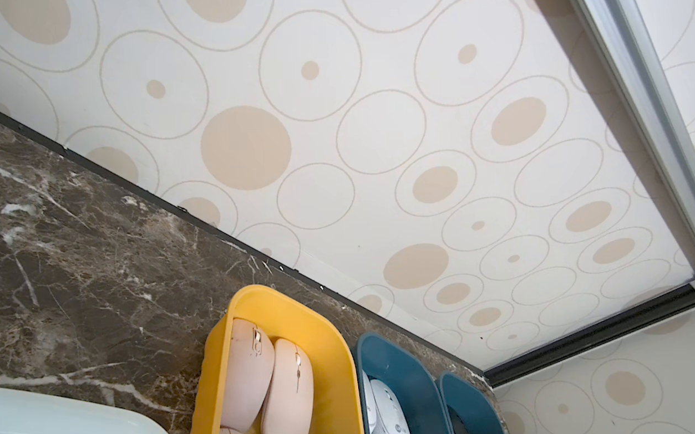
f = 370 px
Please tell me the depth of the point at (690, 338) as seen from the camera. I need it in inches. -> 29 in.
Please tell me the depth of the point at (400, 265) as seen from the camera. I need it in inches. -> 24 in.
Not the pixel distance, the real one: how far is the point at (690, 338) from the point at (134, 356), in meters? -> 0.90 m.
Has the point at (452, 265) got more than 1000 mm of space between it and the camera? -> No.
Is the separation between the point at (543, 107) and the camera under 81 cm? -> Yes.
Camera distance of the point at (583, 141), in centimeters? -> 51 cm.
